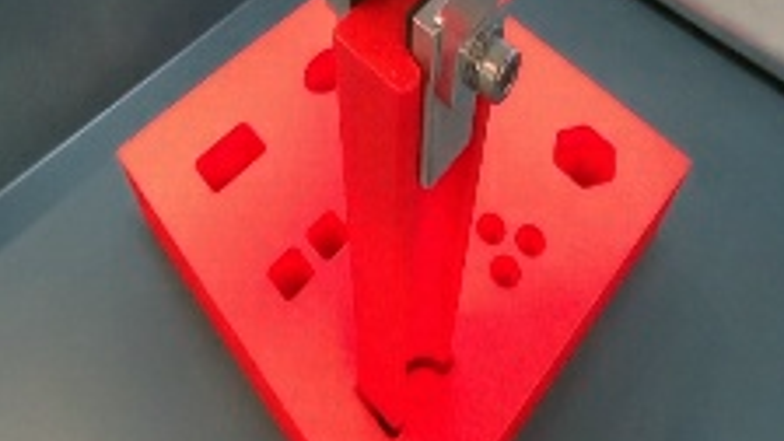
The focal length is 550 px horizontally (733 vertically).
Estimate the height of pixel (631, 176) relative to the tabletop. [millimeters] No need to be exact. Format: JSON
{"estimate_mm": 49}
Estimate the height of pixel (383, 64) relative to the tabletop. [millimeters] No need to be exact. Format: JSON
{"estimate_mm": 192}
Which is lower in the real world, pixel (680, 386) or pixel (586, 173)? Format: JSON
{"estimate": "pixel (680, 386)"}
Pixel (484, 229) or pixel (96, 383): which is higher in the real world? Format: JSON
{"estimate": "pixel (484, 229)"}
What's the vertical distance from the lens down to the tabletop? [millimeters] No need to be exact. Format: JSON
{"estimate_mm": 275}
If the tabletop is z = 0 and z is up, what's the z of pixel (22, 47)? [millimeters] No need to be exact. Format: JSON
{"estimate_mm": 51}
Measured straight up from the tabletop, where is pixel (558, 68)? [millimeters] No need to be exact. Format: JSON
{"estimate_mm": 49}
